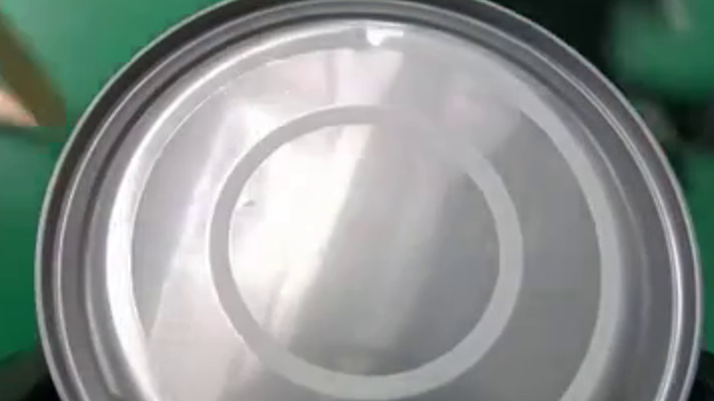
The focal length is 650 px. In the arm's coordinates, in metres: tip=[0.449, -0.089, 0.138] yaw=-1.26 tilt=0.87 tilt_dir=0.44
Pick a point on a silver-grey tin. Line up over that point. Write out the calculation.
Silver-grey tin: at (368, 273)
Spot straight below the gripper: (355, 349)
Gap right in the picture ≈ 0.004 m
Gap up in the picture ≈ 0.000 m
Picture right, in the arm's axes = (cos(yaw), sin(yaw)) = (cos(-1.26), sin(-1.26)) = (0.306, -0.952)
Picture up, in the arm's axes = (-sin(yaw), cos(yaw)) = (0.952, 0.306)
Move = gap right × picture right + gap up × picture up = 0.004 × (0.306, -0.952) + 0.000 × (0.952, 0.306) = (0.001, -0.004) m
Target = tip + move = (0.449, -0.089) + (0.001, -0.004) = (0.450, -0.093) m
Distance to move = √(0.001² + (-0.004)²) = 0.004 m
Lined up before moving (within 0.02 m)? 0.004 < 0.02, so yes
